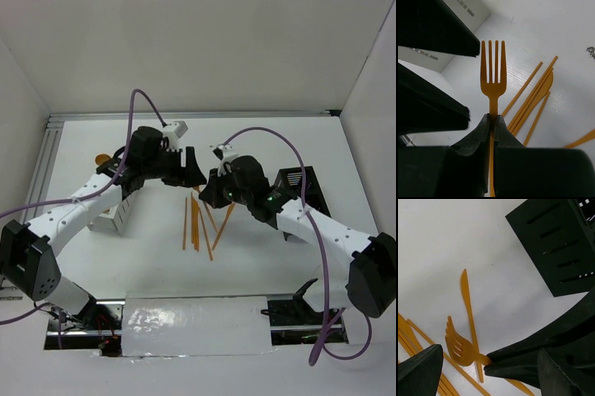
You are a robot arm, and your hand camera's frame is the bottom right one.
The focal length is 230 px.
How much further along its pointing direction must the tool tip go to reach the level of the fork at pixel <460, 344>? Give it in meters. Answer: 0.020 meters
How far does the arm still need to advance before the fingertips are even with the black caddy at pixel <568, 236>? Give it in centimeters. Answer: 25.7 centimeters
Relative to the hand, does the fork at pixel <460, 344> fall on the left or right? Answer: left
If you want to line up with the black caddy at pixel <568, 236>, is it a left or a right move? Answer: right
